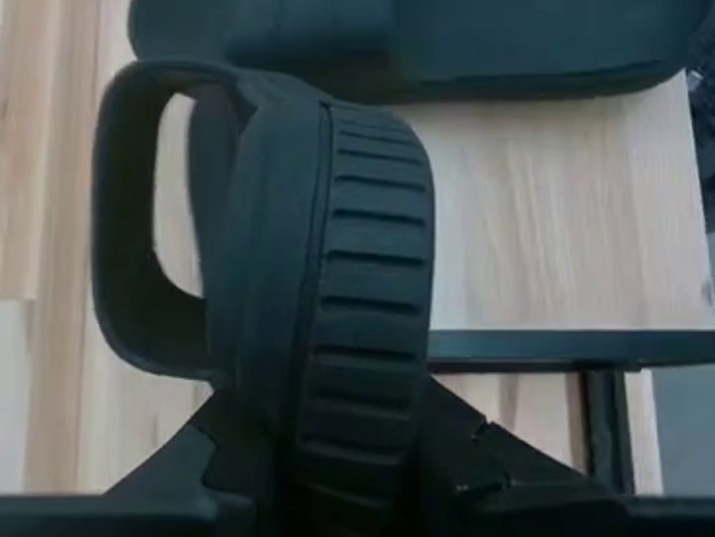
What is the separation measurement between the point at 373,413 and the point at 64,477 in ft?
1.253

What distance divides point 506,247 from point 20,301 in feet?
1.043

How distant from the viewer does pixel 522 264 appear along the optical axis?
11.15 inches

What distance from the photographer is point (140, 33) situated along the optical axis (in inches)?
10.11

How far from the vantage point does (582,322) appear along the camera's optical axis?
28.1 centimetres

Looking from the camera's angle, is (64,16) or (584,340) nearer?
(584,340)

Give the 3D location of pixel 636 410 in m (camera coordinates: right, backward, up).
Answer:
(0.168, -0.417, -0.086)

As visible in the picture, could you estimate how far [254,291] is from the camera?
0.083 meters

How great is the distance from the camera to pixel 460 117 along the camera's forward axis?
0.293 meters

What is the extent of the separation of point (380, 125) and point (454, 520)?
0.055 meters

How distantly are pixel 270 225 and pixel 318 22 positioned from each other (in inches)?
6.90

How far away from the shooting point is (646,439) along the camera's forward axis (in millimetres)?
416

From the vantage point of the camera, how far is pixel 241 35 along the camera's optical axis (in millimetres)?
240

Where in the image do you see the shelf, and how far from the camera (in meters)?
[564, 196], 0.290 meters

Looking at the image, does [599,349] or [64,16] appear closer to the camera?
[599,349]

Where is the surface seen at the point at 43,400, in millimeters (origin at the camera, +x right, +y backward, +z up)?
(-209, -393, -88)

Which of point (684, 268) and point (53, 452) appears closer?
point (684, 268)

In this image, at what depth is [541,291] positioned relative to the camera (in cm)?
28.2
